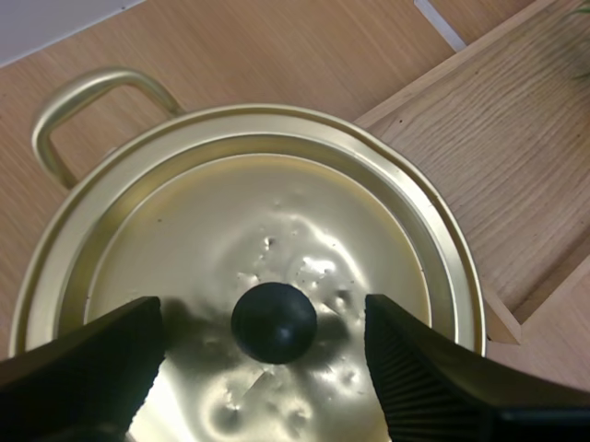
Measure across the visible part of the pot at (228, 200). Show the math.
True span ≈ 16.7 cm
Edges: (37, 245), (480, 292)
Apparent span = sqrt((480 - 37)^2 + (292 - 245)^2) = 445 px
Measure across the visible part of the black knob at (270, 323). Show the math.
True span ≈ 2.8 cm
Edges: (231, 323), (316, 323)
Apparent span = 316 - 231 = 85 px
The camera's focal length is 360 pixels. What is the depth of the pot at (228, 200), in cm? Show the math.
Depth = focal length * true span / apparent span = 360 * 16.7 / 445 = 13.5 cm
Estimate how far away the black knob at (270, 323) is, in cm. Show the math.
Depth = focal length * true span / apparent span = 360 * 2.8 / 85 = 11.9 cm
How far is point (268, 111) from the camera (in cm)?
14.5
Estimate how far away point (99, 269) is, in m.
0.130
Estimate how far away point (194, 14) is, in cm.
23.5
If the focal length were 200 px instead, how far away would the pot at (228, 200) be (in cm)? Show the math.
Depth = focal length * true span / apparent span = 200 * 16.7 / 445 = 7.5 cm
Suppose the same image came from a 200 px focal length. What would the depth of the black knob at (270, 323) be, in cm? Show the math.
Depth = focal length * true span / apparent span = 200 * 2.8 / 85 = 6.6 cm
